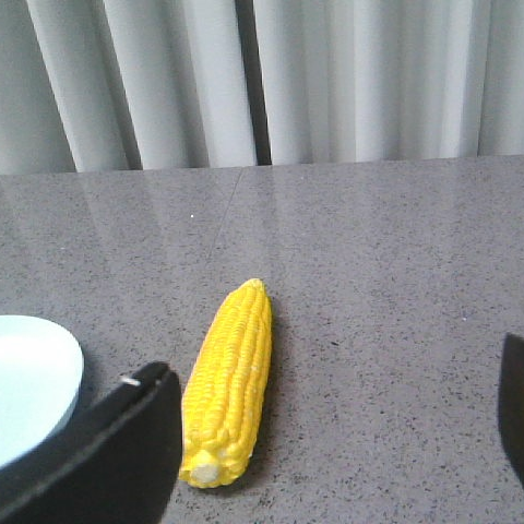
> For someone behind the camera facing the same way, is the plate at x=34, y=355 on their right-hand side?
No.
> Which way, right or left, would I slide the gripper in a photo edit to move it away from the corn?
Right.
